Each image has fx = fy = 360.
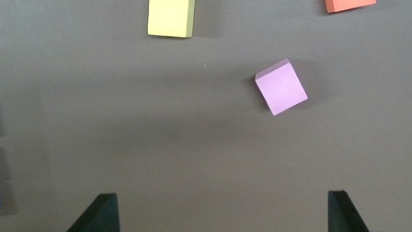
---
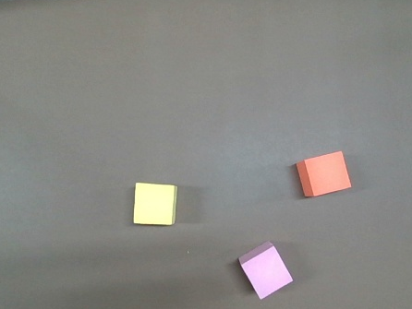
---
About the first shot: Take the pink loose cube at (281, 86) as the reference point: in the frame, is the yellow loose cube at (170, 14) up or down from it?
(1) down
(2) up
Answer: (2)
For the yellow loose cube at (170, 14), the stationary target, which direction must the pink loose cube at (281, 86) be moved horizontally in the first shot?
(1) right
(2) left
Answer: (2)
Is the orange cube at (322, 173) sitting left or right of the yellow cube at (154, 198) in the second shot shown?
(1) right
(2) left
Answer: (1)
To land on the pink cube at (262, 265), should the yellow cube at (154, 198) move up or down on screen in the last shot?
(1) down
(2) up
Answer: (1)
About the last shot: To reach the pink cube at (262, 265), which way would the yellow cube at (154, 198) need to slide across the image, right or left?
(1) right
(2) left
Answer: (1)
